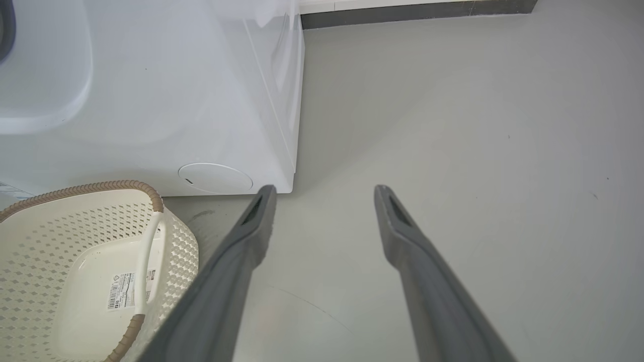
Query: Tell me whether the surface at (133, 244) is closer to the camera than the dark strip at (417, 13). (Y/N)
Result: Y
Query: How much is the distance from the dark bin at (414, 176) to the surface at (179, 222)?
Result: Not in view
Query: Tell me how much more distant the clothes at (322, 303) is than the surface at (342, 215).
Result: No clothes in view
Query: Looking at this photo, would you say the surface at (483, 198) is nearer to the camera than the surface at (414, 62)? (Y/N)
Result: Y
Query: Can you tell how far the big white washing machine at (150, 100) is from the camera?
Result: 259 millimetres
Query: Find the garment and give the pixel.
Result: No garment in this image
